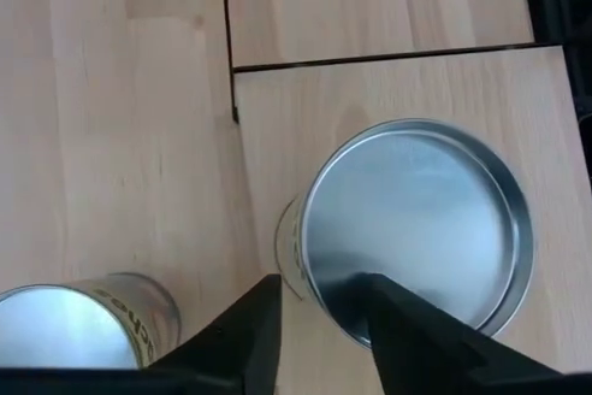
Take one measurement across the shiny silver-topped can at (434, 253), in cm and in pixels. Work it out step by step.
True size ≈ 6.9 cm
Edge pixels: (325, 165), (511, 315)
Apparent size = √((511 - 325)² + (315 - 165)²) = 239 px
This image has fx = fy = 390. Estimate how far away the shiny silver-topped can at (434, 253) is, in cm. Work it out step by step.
Depth = focal length × true size / apparent size = 390 × 6.9 / 239 = 11.3 cm
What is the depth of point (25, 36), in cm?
23.9
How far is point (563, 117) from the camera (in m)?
0.23
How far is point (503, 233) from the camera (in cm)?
11.4
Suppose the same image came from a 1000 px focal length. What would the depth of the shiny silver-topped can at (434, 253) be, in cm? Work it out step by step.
Depth = focal length × true size / apparent size = 1000 × 6.9 / 239 = 28.9 cm
